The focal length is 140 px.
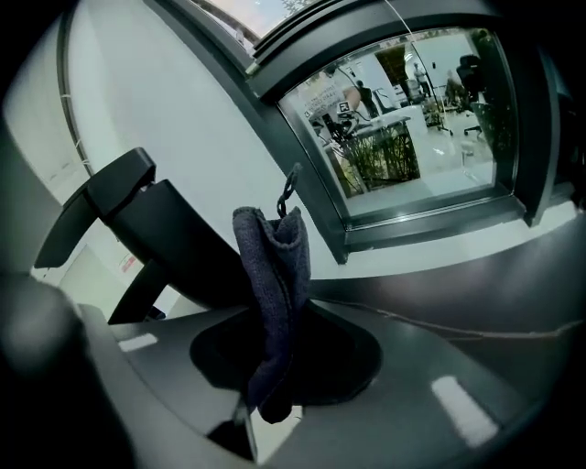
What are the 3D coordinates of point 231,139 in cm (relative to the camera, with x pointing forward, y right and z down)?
(24.1, -12.0, -18.9)

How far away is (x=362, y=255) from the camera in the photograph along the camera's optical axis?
1.527ft

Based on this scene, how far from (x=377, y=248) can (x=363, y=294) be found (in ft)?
1.298

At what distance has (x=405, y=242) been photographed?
1.211 ft

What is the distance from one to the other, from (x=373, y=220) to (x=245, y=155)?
1.615ft

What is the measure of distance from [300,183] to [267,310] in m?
0.342

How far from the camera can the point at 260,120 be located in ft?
0.918

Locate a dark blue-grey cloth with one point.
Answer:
(279, 256)

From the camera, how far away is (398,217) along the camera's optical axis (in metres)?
0.422

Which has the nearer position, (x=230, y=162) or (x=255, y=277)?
(x=255, y=277)

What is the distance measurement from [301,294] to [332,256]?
1.384ft

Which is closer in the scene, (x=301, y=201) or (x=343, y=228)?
(x=301, y=201)

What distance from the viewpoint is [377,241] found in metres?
0.434

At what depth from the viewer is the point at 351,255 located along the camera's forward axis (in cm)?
49.8

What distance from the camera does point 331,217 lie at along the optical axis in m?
0.476

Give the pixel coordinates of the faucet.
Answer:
(157,238)

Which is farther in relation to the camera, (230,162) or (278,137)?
(278,137)

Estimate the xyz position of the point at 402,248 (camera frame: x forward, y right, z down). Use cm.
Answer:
(36.9, 36.1, 5.5)

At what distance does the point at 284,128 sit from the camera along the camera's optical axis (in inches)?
13.42
